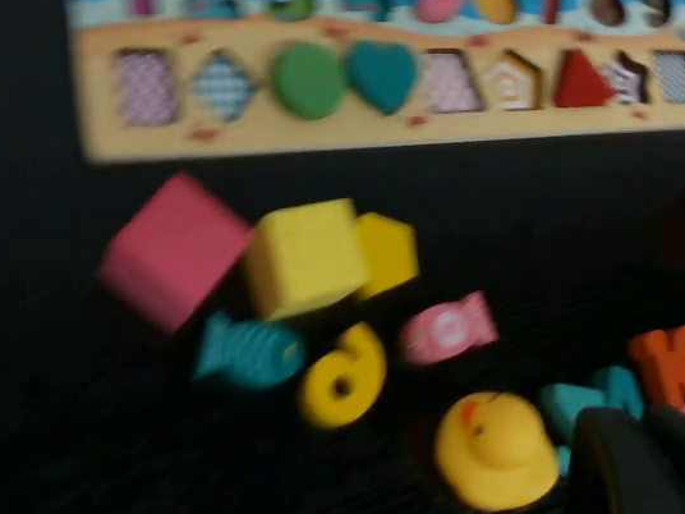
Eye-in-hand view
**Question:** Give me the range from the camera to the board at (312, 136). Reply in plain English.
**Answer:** I'd say 375 mm.

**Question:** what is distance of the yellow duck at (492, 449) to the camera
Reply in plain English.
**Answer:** 305 mm from the camera.

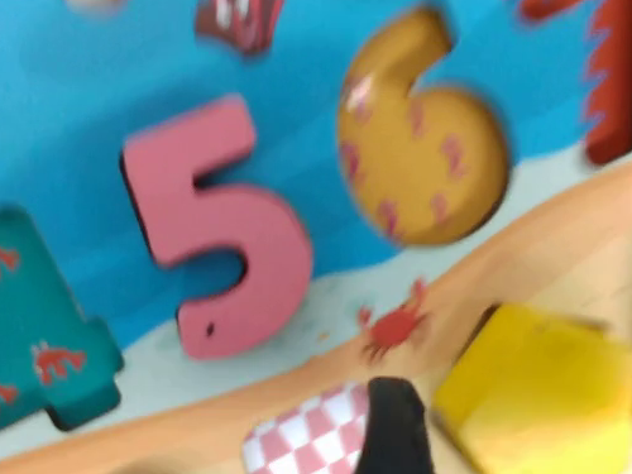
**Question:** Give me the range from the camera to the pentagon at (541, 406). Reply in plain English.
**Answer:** I'd say 132 mm.

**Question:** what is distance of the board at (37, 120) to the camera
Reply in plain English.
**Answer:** 111 mm from the camera.

